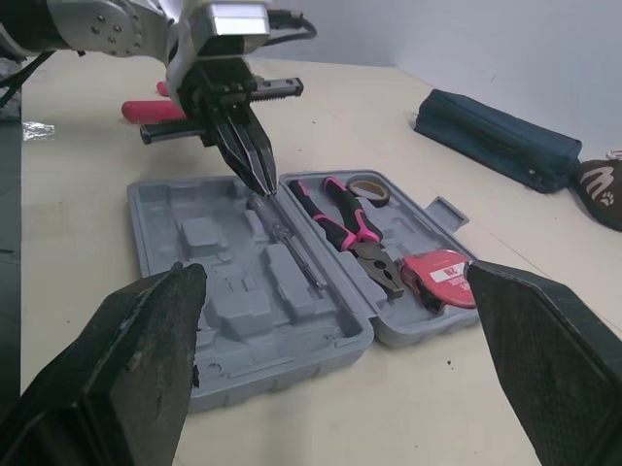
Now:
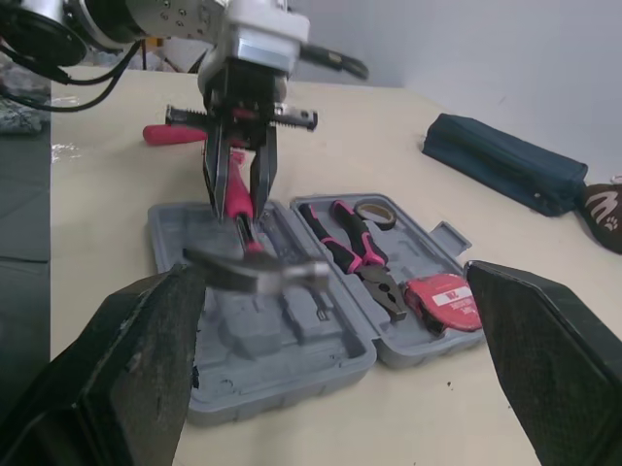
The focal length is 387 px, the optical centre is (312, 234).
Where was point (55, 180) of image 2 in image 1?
[27, 158]
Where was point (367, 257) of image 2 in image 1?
[361, 234]
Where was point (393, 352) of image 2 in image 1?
[390, 331]
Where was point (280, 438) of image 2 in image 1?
[273, 423]
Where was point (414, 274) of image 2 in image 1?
[410, 250]
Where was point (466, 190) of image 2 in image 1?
[459, 168]
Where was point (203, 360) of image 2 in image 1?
hidden
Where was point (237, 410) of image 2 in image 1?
[226, 394]
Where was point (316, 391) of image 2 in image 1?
[310, 373]
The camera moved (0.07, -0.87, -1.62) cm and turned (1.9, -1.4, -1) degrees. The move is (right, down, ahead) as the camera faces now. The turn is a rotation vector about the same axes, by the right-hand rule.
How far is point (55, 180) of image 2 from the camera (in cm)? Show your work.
In image 1: (27, 158)
Lens distortion: small
Without the rotation = (27, 158) rotated by (-1.9, 1.4, 1) degrees = (44, 168)
Shift in y = 168 - 180 = -12 px
Pixels from centre = 168 - 234 = -66 px
Depth = (focal length · move down - pixels from centre · move ahead) / shift = (387 · (-0.87) - (-66) · (-1.62)) / (-12) = (-336.69 - 106.92) / (-12) = -443.61 / (-12) = 37.0 cm
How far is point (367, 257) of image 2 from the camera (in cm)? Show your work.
In image 1: (361, 234)
Lens distortion: small
Without the rotation = (361, 234) rotated by (-1.9, 1.4, 1) degrees = (371, 248)
Shift in y = 248 - 257 = -9 px, too small to triangulate
Estimated depth ≈ 32.6 cm
